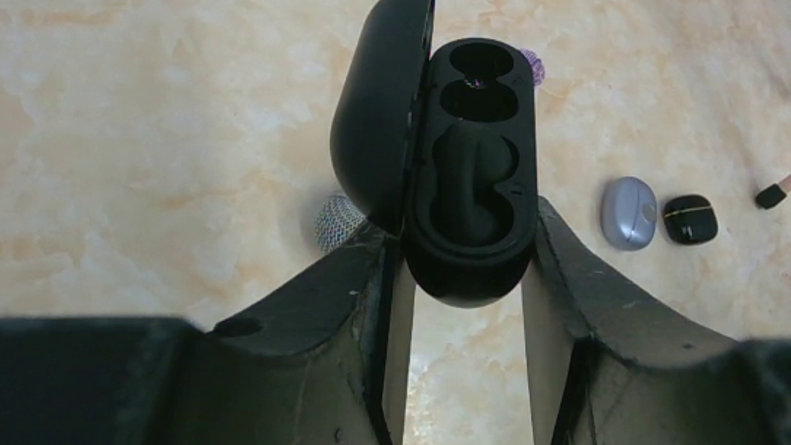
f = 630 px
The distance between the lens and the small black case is 56 centimeters.
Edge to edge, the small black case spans 5 centimeters.
